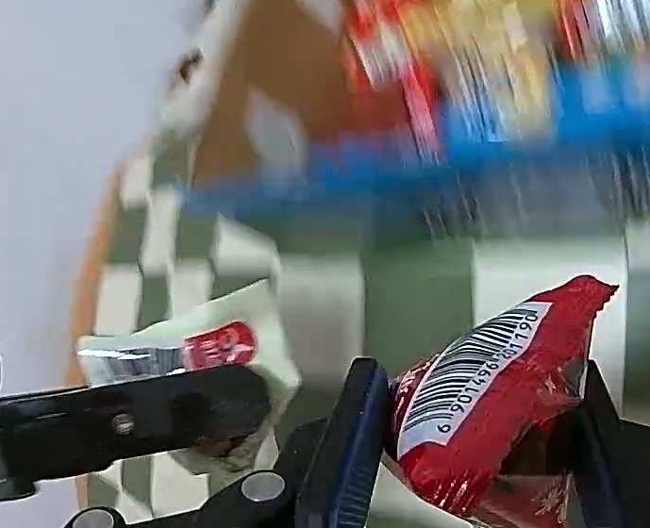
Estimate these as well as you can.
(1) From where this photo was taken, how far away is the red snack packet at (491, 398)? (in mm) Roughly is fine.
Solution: 95 millimetres
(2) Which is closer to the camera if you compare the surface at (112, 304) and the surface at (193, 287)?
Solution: the surface at (193, 287)
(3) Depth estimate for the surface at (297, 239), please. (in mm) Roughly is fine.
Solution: 311 millimetres
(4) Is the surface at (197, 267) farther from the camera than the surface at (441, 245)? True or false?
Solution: true
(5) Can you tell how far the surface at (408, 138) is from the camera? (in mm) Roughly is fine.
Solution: 305 millimetres
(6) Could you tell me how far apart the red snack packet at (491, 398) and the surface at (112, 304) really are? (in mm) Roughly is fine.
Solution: 562 millimetres
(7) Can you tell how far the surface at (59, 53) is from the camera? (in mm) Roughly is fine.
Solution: 1118 millimetres
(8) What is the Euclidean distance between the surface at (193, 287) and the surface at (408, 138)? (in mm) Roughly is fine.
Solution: 251 millimetres
